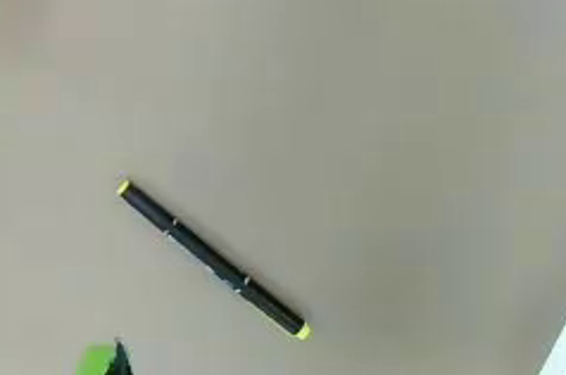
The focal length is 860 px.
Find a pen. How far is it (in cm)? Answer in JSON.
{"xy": [162, 219], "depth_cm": 45.5}
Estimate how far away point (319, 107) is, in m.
0.441
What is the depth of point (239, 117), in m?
0.444
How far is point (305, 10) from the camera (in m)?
0.427
